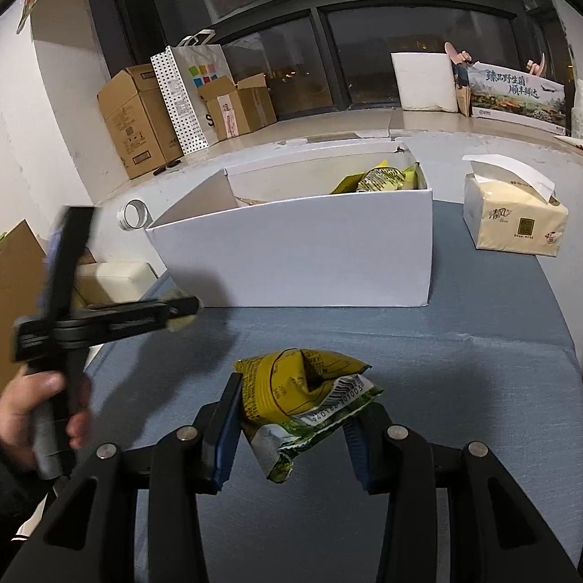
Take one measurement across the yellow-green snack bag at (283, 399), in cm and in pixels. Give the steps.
Actual size ≈ 4.7 cm
Endpoints: (245, 435), (335, 352)
Size in pixels = sqrt((335 - 245)^2 + (435 - 352)^2) = 122 px
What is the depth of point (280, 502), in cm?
15.5
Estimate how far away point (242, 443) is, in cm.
19.4
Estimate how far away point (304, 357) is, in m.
0.106
